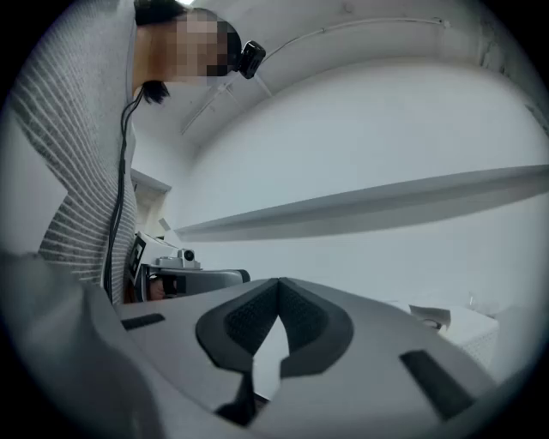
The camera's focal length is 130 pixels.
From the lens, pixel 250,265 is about 0.984m away.
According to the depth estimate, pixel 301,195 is 0.671m from the camera.
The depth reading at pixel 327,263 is 0.681m.
